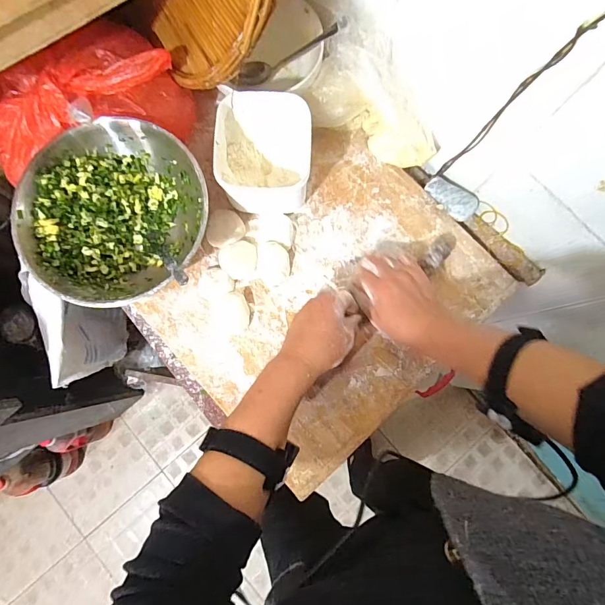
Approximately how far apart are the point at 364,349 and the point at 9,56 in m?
0.487

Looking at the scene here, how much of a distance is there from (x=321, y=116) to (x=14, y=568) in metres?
1.503

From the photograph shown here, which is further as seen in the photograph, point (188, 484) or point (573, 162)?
point (573, 162)

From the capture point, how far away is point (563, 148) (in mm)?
370

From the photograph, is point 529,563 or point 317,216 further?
point 317,216

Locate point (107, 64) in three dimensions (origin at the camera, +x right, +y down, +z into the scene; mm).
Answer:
(-227, -276, 440)

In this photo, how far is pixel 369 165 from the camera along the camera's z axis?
53.3 cm

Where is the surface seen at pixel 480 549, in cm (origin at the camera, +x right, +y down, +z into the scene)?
(10.6, 14.7, 22.6)

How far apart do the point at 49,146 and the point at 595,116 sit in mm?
566

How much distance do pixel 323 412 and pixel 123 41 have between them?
51.5cm

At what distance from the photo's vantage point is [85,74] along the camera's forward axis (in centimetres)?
43.7

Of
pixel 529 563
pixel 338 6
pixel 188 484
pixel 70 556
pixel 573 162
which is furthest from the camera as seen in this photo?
pixel 70 556

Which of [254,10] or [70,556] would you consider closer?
[254,10]

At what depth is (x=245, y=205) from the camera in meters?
0.491

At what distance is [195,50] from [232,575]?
0.528 metres

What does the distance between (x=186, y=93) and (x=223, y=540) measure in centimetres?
50.6

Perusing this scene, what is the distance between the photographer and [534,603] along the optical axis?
18.2 cm

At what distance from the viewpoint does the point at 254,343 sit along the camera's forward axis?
495mm

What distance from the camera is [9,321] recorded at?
81.4cm

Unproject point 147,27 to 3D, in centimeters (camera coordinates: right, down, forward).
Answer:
(-20.0, -35.6, 49.1)

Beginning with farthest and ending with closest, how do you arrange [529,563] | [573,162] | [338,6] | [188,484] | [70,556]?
[70,556] → [338,6] → [573,162] → [188,484] → [529,563]

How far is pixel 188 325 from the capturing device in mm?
498

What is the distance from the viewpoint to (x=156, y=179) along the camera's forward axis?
1.666 feet
